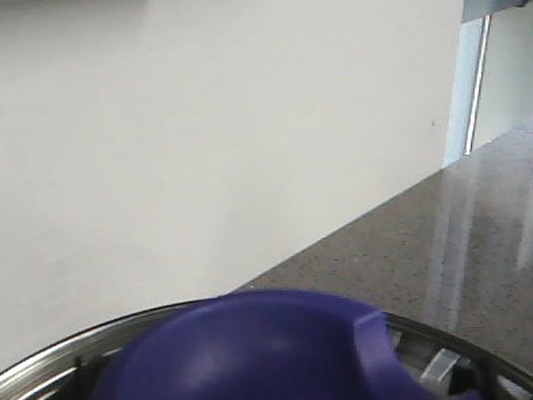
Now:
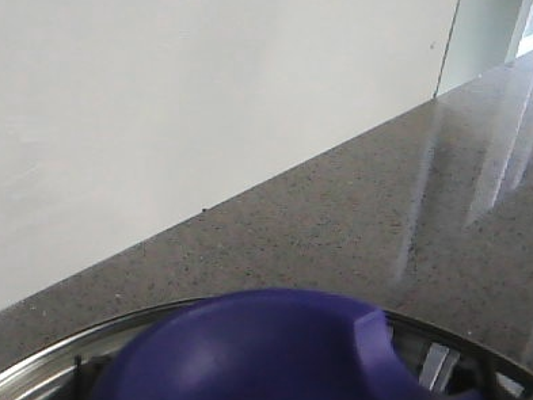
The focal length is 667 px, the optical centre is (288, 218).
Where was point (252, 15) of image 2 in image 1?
[247, 127]
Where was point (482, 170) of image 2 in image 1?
[485, 237]
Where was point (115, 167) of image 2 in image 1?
[134, 270]
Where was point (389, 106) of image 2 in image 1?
[396, 182]
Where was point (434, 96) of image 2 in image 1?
[442, 168]
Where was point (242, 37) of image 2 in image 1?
[239, 147]
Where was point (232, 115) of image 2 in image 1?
[238, 213]
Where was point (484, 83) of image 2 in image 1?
[494, 148]
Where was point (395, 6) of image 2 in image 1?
[387, 96]
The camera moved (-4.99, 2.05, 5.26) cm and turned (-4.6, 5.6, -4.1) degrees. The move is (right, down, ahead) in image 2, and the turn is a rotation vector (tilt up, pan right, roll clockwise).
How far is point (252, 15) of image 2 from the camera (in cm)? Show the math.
In image 1: (247, 127)
Lens distortion: small
Without the rotation = (247, 127) rotated by (4.6, -5.6, 4.1) degrees = (189, 65)
Shift in x = 189 - 252 = -63 px
Pixels from centre = 189 - 288 = -99 px
Depth = (focal length × move right - pixels from centre × move ahead) / shift = (667 × (-4.99) - (-99) × 5.26) / (-63) = (-3328.33 - (-520.74)) / (-63) = -2807.59 / (-63) = 44.6 cm
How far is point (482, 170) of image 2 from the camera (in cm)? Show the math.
In image 1: (485, 237)
Lens distortion: small
Without the rotation = (485, 237) rotated by (4.6, -5.6, 4.1) degrees = (416, 195)
Shift in x = 416 - 482 = -66 px
Pixels from centre = 416 - 288 = 128 px
Depth = (focal length × move right - pixels from centre × move ahead) / shift = (667 × (-4.99) - 128 × 5.26) / (-66) = (-3328.33 - 673.28) / (-66) = -4001.61 / (-66) = 60.6 cm
